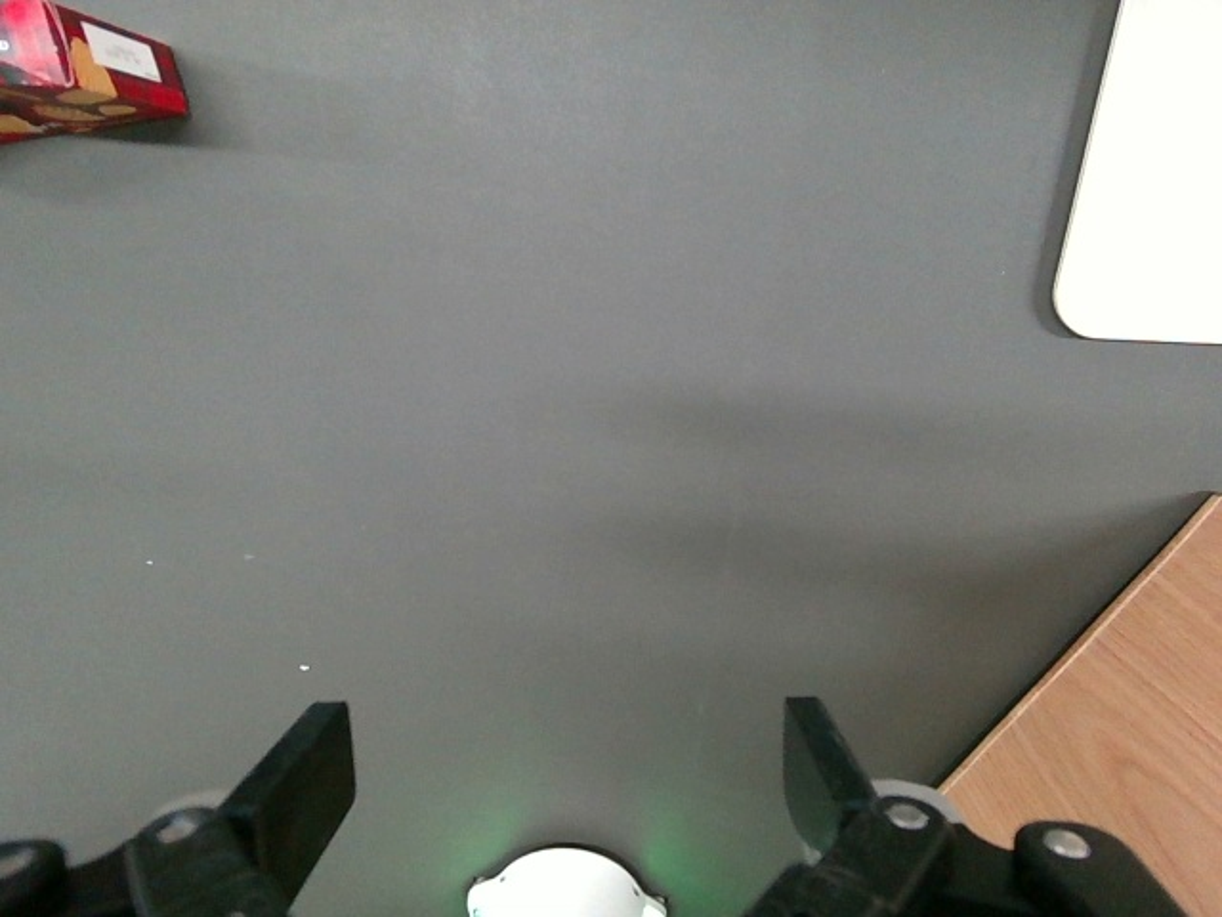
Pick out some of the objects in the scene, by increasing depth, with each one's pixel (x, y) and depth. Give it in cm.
1. red box: [62, 69]; 38.3 cm
2. wooden board: [1123, 736]; 50.8 cm

